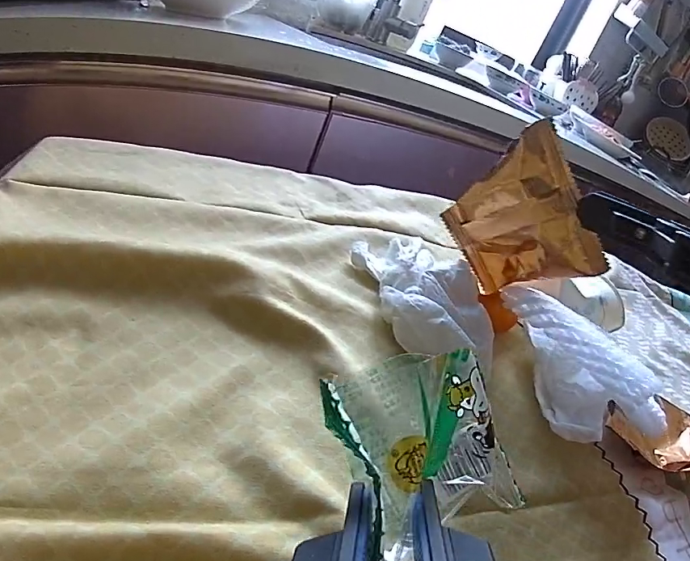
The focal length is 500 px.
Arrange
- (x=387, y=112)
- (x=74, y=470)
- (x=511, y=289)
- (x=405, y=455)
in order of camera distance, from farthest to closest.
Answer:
1. (x=387, y=112)
2. (x=511, y=289)
3. (x=74, y=470)
4. (x=405, y=455)

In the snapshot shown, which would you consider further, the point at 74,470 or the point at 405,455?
the point at 74,470

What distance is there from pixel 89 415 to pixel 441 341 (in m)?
0.173

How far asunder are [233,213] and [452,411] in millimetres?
238

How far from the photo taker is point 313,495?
16.4 cm

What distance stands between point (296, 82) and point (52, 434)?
54.3 centimetres

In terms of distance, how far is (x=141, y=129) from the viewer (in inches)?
20.91

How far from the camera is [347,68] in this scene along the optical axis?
61.1cm

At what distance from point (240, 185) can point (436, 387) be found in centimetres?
28.2

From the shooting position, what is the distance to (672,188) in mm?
1513

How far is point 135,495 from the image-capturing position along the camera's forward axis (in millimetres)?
143

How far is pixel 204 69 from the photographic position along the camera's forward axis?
0.530 m

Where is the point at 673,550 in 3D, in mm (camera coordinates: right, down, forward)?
(179, 140, 198)

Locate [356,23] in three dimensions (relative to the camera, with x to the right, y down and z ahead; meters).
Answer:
(0.015, -0.603, 1.057)

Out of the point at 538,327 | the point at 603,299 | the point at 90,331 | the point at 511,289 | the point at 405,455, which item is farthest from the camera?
the point at 603,299

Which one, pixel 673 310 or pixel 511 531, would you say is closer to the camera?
pixel 511 531

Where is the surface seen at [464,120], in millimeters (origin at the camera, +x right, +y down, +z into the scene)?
(182, -257, 747)

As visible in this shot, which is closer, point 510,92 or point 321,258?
point 321,258

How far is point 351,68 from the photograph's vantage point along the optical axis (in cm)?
61.3

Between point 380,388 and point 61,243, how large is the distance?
0.188 meters

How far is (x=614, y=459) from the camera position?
247 mm

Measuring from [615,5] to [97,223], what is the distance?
1835 mm

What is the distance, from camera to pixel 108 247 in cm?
22.9
